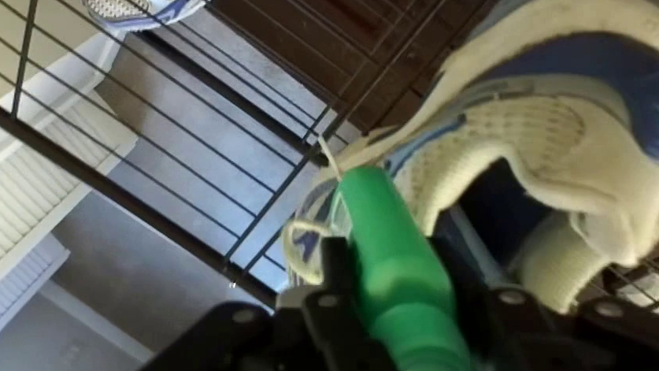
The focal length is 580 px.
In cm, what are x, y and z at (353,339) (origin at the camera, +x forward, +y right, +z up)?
(10.6, 0.4, -2.8)

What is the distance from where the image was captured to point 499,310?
0.125 meters

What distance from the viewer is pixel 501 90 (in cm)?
20.9

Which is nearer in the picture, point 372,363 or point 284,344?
point 372,363

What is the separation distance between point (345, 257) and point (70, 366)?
317.9 centimetres

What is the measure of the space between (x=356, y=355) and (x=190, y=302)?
9.055ft

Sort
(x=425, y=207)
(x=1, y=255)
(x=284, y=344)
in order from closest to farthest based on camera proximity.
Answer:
(x=284, y=344) → (x=425, y=207) → (x=1, y=255)

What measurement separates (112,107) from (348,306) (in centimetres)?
225.0

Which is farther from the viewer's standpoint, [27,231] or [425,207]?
[27,231]

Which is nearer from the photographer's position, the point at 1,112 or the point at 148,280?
the point at 1,112

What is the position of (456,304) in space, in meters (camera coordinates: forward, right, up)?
(0.143, 0.031, -0.029)

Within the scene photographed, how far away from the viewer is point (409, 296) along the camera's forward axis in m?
0.133

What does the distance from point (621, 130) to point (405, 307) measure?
10.7 centimetres

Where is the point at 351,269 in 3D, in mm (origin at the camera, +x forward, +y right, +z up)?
(148, 5, -22)

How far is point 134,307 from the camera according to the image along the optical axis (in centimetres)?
291.2

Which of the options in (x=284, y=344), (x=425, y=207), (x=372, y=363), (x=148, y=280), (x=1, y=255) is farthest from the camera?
(x=148, y=280)

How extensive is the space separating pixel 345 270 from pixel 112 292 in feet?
9.908

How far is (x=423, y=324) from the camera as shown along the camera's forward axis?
0.409 feet

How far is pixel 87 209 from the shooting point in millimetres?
2532

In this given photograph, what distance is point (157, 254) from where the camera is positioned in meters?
2.571

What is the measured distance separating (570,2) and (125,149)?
220.2cm

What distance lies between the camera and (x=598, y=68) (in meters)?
0.207

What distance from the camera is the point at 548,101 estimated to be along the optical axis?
198mm
